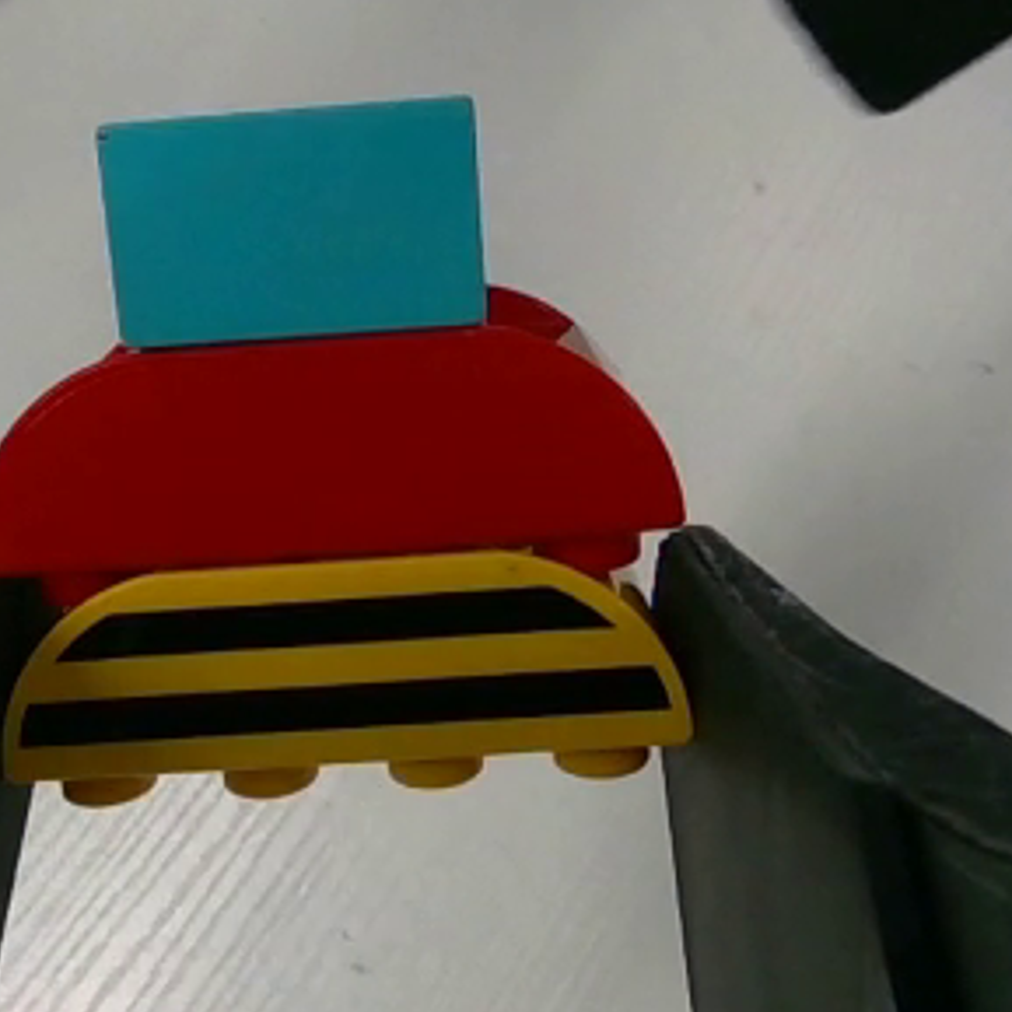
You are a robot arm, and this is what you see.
the teal block z distance from camera - 12 cm
gripper opening for the teal block - 2 cm
the teal block end-to-end length - 3 cm
